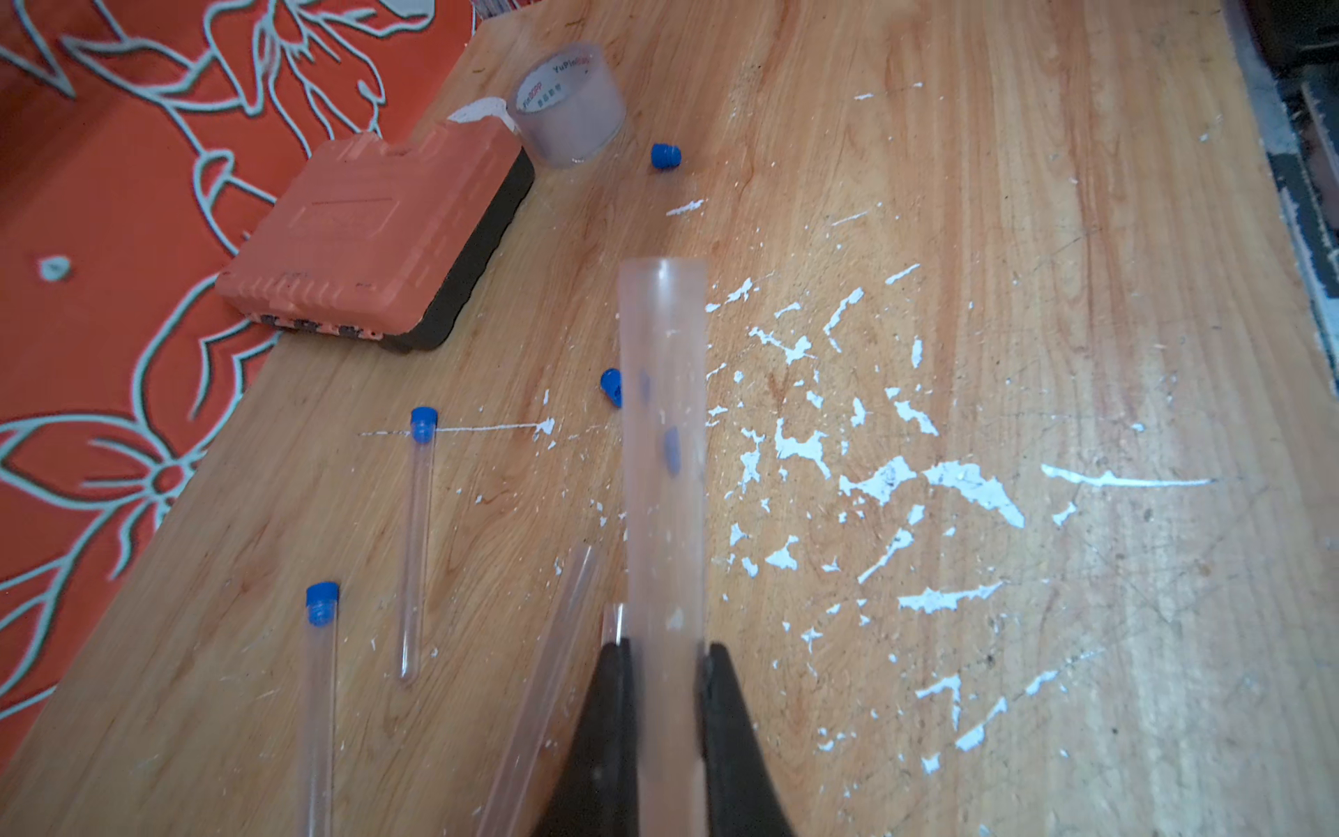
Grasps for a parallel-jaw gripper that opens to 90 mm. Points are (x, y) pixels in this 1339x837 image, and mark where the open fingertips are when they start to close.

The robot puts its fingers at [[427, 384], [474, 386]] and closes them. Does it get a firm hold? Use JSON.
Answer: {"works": false, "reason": "misses"}

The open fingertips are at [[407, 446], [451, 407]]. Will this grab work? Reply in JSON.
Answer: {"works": true}

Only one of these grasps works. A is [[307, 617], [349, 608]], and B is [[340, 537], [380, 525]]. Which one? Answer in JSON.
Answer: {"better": "A", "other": "misses"}

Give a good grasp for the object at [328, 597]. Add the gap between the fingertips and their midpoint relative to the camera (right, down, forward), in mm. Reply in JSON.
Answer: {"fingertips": [[314, 576], [352, 632]], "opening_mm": 58, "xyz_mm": [-213, 114, 288]}

